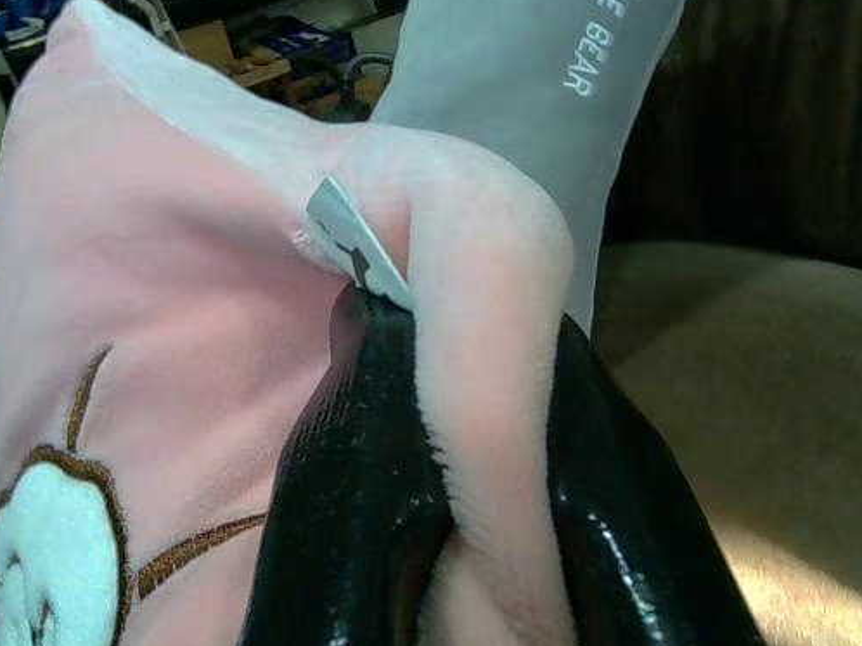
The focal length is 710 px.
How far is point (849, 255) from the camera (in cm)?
58.1
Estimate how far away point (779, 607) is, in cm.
34.0
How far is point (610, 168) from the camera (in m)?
0.525
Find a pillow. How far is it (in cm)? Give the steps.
Location: (544, 11)
Edges: (399, 45), (632, 123)
Apparent size = √((632 − 399)² + (123 − 45)²) = 246 px
Real size ≈ 20.0 cm
Depth = focal length × real size / apparent size = 710 × 20.0 / 246 = 57.7 cm
